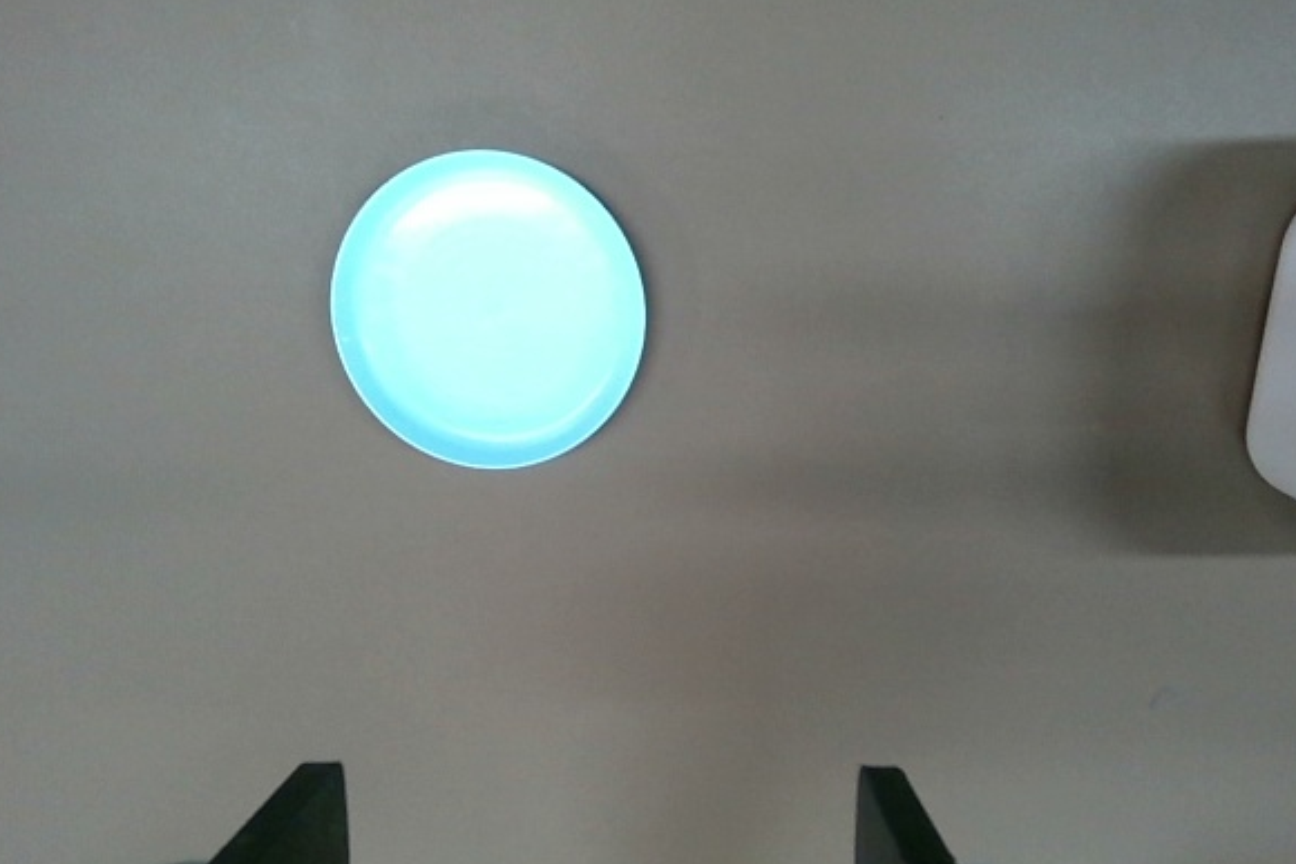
<question>More than 40 centimeters wide: is that true of the light blue plate near (486, 286)?</question>
<answer>no</answer>
<question>Tell me the distance from the viewpoint to the light blue plate near (486, 286).</question>
<answer>about 51.5 centimeters</answer>
